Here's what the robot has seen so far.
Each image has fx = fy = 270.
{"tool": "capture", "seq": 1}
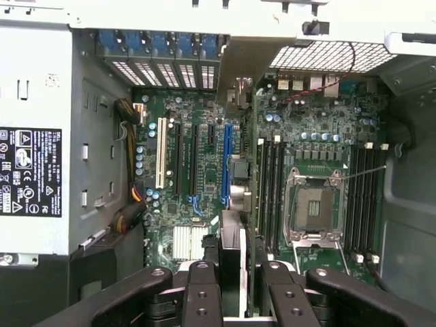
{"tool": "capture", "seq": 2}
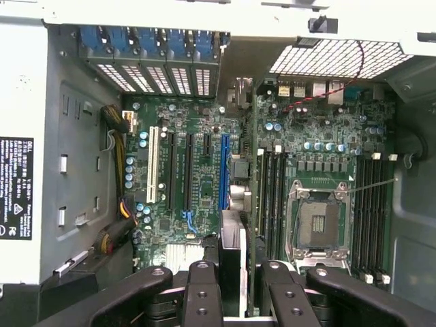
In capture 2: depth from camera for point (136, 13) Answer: 16.3 cm
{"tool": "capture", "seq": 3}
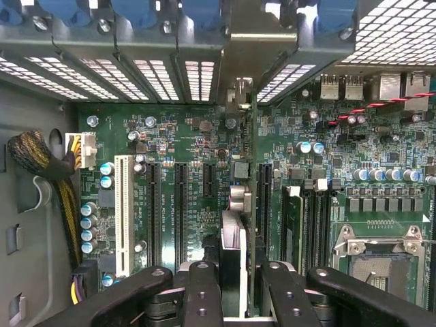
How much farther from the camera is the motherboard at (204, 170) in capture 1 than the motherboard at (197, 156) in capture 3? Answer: 14.1 cm
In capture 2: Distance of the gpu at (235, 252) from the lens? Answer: 11.8 cm
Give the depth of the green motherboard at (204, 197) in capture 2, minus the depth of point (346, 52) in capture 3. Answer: 22.1 cm
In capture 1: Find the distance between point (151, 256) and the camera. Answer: 34.3 cm
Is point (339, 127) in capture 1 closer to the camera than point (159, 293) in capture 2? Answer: no
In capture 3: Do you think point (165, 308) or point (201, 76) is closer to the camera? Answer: point (165, 308)
